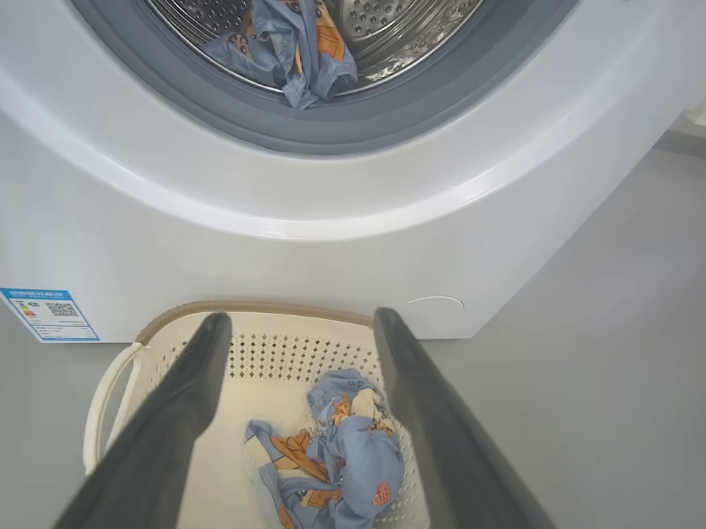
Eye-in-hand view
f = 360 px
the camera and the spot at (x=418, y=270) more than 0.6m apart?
no

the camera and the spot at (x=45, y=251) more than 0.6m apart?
no

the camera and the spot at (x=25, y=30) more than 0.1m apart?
yes

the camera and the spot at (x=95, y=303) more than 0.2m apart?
yes

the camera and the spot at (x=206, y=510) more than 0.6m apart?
no

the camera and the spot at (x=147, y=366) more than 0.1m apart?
yes

